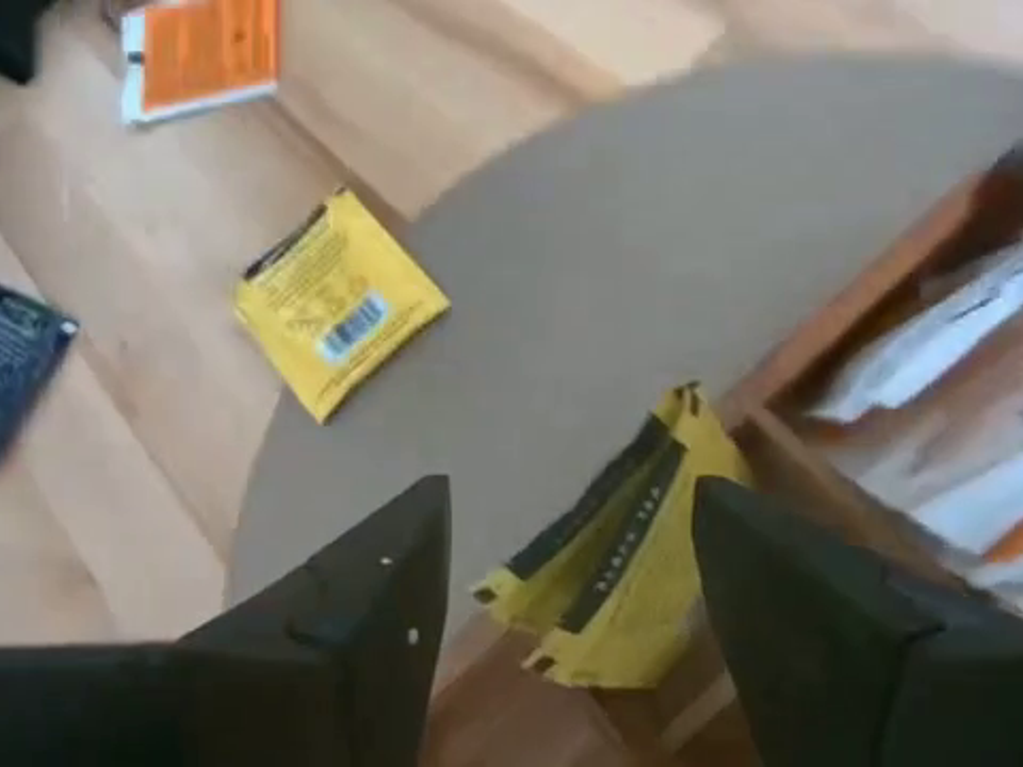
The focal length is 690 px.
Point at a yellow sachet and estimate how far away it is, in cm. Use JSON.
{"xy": [337, 297], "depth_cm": 25.9}
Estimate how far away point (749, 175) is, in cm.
23.6
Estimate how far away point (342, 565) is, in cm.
7.2
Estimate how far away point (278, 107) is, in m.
0.30
